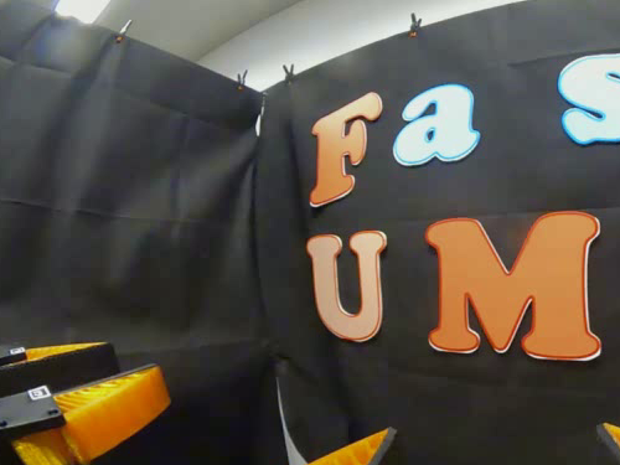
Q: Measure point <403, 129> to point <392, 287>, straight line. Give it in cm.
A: 42 centimeters.
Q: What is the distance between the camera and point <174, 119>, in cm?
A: 117 centimeters.
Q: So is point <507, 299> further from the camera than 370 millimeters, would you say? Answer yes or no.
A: Yes.
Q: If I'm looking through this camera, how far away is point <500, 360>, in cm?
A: 67 centimeters.
